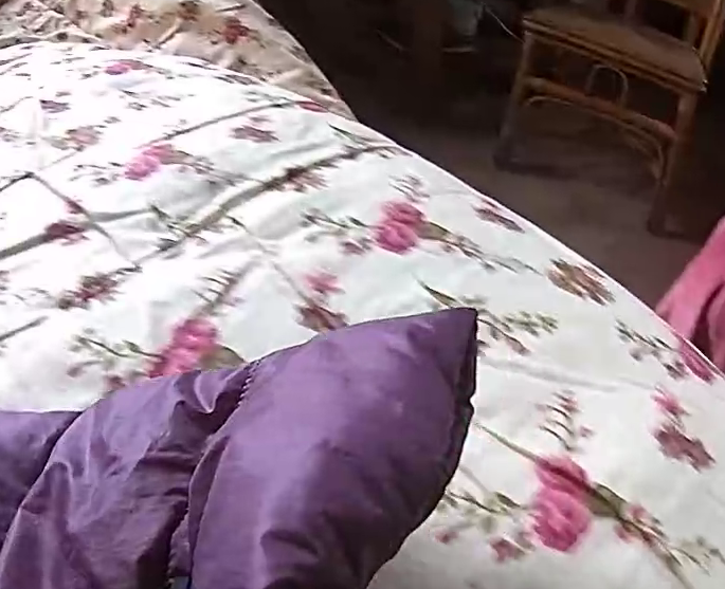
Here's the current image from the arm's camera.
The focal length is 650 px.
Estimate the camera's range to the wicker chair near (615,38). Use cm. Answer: 110.7 cm
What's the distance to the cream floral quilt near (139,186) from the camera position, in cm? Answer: 26.6 cm
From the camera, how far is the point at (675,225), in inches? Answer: 48.9 in
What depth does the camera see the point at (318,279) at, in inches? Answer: 9.1 in
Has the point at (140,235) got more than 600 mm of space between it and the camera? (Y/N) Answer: N
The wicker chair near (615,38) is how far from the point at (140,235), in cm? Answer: 114.1 cm
